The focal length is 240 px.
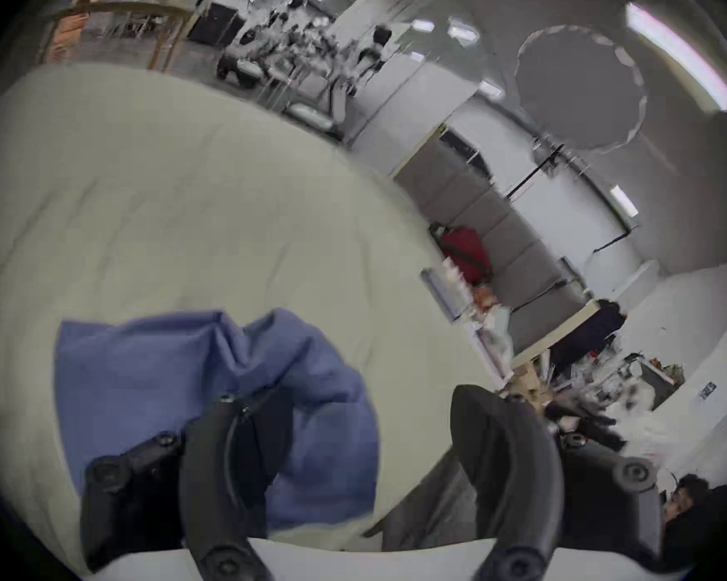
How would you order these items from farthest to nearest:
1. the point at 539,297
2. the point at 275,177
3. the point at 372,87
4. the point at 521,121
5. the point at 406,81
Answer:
the point at 521,121 → the point at 372,87 → the point at 406,81 → the point at 539,297 → the point at 275,177

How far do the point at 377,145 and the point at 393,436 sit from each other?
3.302 meters

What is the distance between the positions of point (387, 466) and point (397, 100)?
11.936 ft

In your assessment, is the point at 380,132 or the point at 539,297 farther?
the point at 380,132

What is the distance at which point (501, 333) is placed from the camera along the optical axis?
0.739 meters

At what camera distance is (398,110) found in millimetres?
2521

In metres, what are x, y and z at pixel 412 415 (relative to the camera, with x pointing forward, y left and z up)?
(0.288, -0.064, -0.169)

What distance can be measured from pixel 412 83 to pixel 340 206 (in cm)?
324.0

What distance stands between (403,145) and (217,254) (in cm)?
295.6

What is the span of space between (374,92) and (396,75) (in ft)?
1.417

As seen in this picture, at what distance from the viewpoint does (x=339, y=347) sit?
0.284m

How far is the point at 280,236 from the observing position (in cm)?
33.3

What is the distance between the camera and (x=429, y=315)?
51.2cm

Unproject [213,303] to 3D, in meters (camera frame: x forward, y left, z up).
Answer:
(0.205, 0.148, -0.014)

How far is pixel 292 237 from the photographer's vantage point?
0.351m

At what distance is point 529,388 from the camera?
1.630m

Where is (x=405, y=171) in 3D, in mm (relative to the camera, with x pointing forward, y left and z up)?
(1208, -234, 670)

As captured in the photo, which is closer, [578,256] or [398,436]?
[398,436]

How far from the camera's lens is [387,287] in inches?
17.98

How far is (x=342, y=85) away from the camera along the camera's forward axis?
70.53 inches

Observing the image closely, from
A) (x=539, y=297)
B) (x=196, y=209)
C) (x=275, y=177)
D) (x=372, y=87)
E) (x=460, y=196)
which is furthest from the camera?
(x=372, y=87)

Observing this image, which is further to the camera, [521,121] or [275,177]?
[521,121]

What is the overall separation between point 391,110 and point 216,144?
10.413 feet
